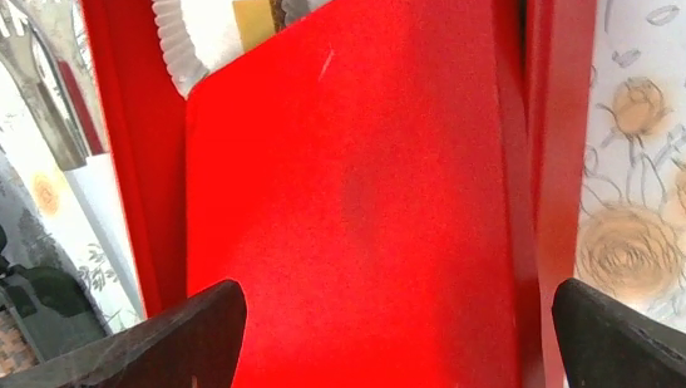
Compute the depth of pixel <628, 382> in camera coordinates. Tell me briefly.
The camera is separated from pixel <628, 382> by 9.3 cm.
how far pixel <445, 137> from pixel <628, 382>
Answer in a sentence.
Pixel <628, 382> lies at a distance from pixel <445, 137> of about 7.6 cm.
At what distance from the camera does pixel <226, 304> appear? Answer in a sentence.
The distance from the camera to pixel <226, 304> comes out to 13.6 cm.
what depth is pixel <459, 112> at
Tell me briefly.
The depth of pixel <459, 112> is 14.1 cm.
